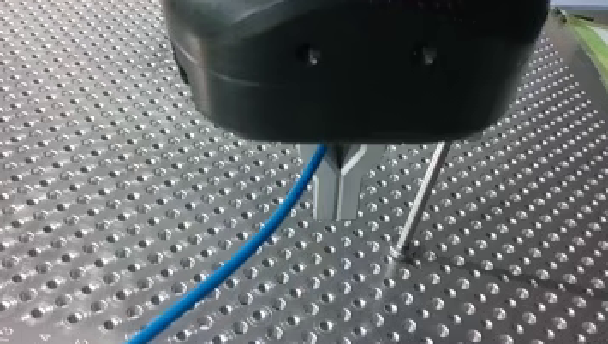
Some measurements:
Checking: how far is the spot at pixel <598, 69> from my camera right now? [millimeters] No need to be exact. The spot at pixel <598, 69> sits about 656 mm away.
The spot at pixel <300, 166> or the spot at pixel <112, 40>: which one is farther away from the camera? It would be the spot at pixel <112, 40>.
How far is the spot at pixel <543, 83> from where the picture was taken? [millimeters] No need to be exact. 600 mm from the camera.
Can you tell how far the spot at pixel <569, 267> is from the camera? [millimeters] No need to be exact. Roughly 375 mm from the viewpoint.
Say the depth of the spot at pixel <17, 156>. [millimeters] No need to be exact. It's 376 mm away.
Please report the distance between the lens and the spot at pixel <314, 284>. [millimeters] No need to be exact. Depth: 332 mm.
